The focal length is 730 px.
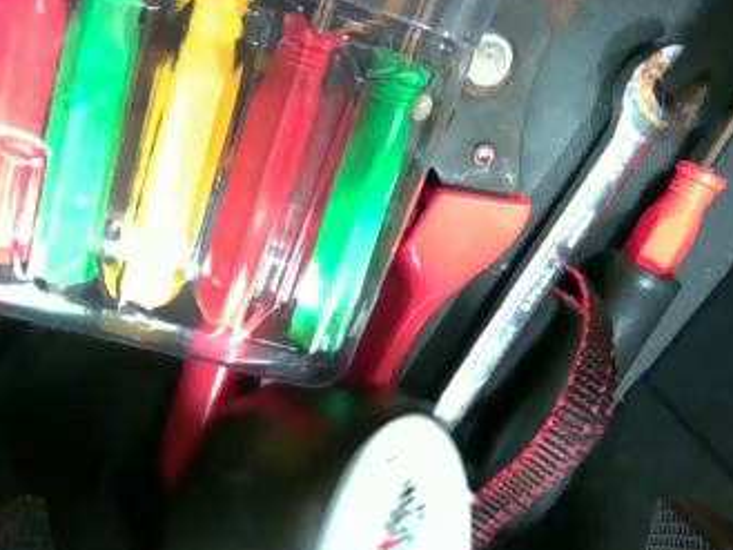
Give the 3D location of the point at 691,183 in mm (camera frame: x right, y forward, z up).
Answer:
(70, 156, 20)

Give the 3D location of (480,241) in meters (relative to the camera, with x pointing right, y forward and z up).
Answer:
(0.023, 0.150, 0.007)

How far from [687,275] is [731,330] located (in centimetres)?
1.7

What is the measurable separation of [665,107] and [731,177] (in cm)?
2.9

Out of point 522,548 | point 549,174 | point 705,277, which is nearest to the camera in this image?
point 549,174

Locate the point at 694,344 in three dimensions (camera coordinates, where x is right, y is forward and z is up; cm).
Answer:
(8.1, 18.1, -1.7)

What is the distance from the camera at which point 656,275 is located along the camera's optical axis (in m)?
0.160

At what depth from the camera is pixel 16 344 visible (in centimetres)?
15.7

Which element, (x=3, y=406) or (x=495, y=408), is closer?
(x=3, y=406)

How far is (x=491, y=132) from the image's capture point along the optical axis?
14.5 cm

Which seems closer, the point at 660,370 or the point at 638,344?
the point at 638,344

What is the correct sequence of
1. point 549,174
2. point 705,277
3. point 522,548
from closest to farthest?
point 549,174 → point 705,277 → point 522,548

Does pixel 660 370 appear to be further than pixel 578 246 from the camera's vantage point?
Yes

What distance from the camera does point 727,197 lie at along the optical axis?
169 mm

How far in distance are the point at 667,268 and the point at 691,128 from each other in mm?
31

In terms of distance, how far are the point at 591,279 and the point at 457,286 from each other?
0.110 ft

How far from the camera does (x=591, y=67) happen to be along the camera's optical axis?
149 mm

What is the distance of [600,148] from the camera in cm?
15.6

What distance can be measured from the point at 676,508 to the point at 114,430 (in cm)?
12.5

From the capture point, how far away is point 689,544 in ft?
0.284

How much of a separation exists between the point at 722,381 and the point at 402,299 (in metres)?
0.079

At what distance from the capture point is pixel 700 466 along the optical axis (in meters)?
0.165

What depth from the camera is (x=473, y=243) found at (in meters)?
0.150
